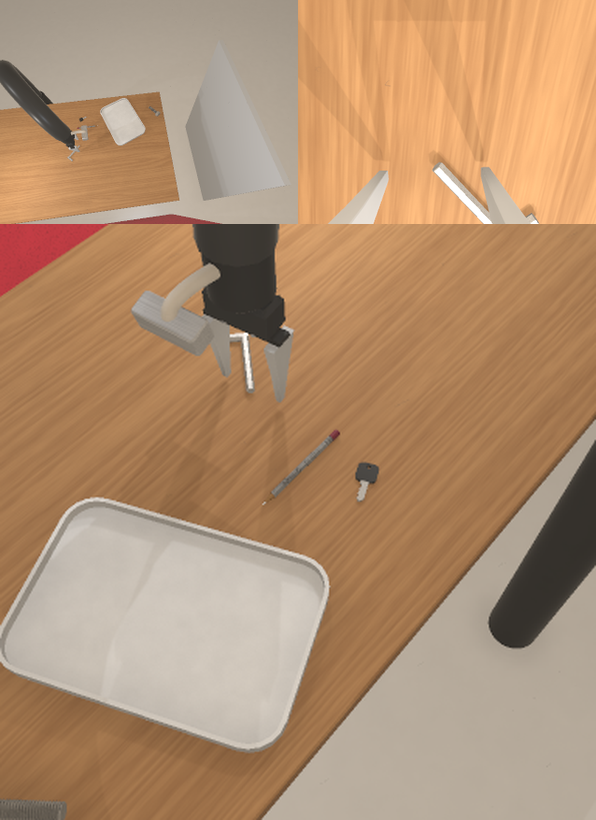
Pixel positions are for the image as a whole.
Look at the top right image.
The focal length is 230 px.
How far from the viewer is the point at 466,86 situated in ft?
0.482

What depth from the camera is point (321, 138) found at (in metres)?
0.158

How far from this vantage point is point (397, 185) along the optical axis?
166mm

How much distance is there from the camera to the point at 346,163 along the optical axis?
0.533 feet

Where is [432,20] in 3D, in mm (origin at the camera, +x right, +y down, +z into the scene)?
(-8, -56, 138)

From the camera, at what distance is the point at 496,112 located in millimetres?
151

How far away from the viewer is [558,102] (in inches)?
5.82

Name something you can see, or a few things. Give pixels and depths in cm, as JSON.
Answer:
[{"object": "hex key", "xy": [469, 197], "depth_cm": 15.9}]

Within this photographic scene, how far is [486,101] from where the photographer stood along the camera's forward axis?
149 millimetres

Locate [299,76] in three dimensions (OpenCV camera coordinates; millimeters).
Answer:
(-96, -23, 148)

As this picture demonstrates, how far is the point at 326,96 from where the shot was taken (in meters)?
0.151
